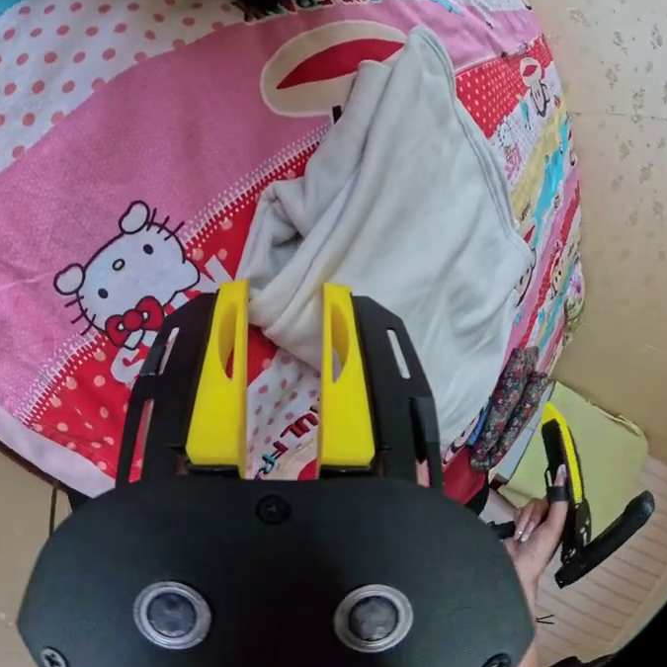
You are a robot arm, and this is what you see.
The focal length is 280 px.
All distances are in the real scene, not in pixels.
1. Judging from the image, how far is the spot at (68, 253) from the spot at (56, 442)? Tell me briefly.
Around 13.8 centimetres, point to point.
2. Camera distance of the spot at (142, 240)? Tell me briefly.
Roughly 13.4 centimetres from the viewpoint.
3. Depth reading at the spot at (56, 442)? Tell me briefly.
Depth: 12.7 centimetres.
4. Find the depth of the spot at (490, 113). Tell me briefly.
That's 30.5 centimetres.
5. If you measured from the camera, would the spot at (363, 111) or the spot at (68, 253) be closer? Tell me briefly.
The nearer one is the spot at (68, 253).
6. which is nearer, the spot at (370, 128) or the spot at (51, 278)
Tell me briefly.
The spot at (51, 278) is closer.
